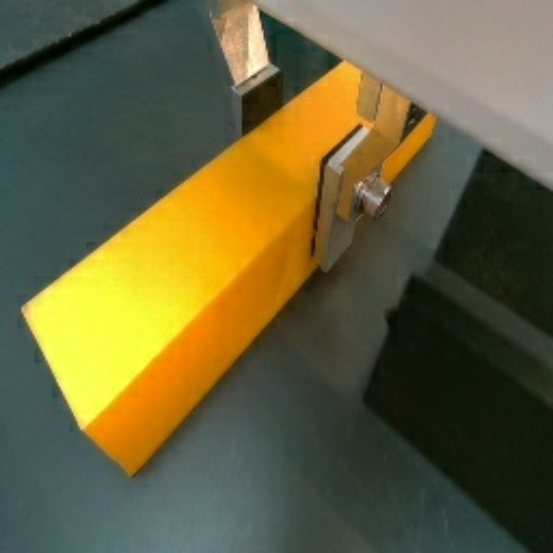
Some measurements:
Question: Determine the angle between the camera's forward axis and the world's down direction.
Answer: 39 degrees

